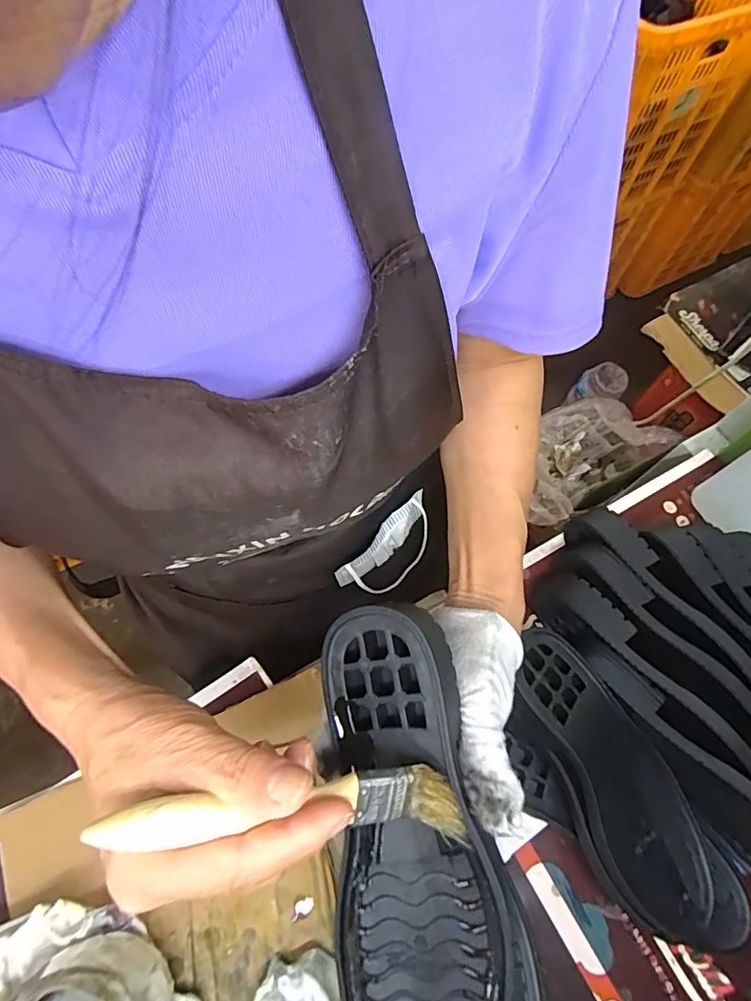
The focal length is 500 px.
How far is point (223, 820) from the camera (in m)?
0.191
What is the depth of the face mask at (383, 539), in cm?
39.1
